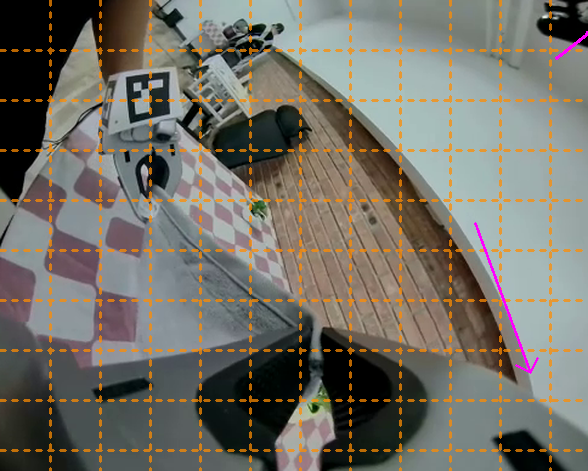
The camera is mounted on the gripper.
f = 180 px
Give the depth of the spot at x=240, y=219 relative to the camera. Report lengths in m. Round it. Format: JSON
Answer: {"answer_m": 0.69}
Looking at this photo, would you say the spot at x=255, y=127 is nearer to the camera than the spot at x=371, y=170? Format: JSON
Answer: {"answer": false}
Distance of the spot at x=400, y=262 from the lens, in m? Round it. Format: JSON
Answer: {"answer_m": 0.61}
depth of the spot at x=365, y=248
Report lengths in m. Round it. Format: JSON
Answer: {"answer_m": 0.70}
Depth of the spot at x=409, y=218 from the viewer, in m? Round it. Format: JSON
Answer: {"answer_m": 0.65}
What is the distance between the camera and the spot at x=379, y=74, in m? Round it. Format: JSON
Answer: {"answer_m": 0.88}
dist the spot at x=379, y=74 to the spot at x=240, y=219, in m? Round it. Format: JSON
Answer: {"answer_m": 1.24}
